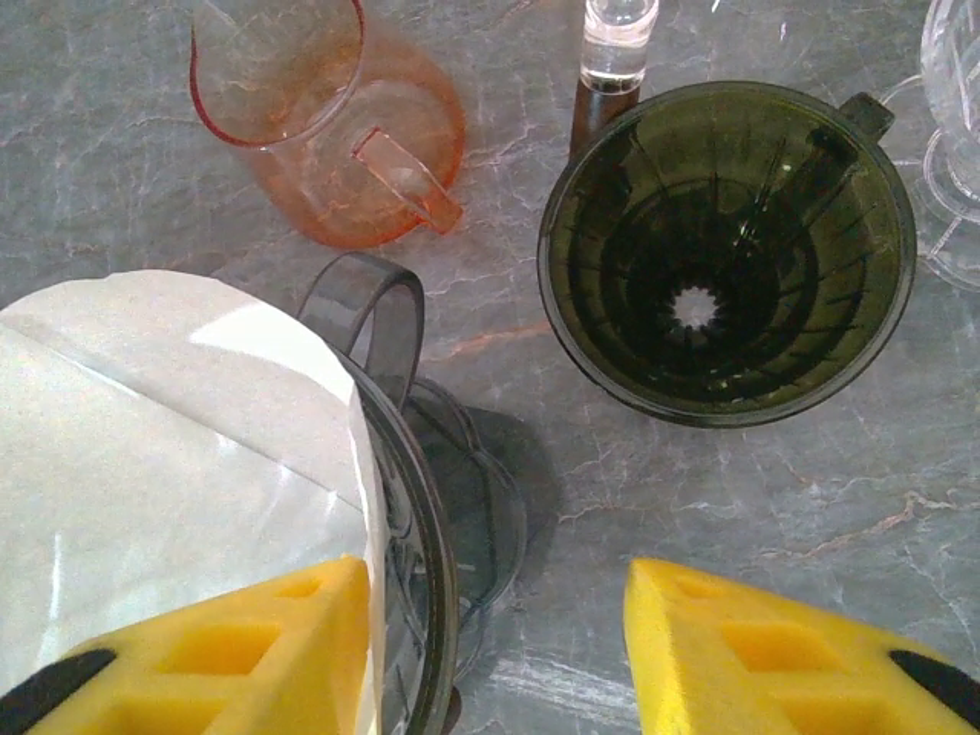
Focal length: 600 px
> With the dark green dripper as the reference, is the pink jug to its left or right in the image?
left
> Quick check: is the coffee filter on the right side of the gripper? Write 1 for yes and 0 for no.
0
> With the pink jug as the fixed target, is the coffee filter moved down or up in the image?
up
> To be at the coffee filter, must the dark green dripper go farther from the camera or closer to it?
closer
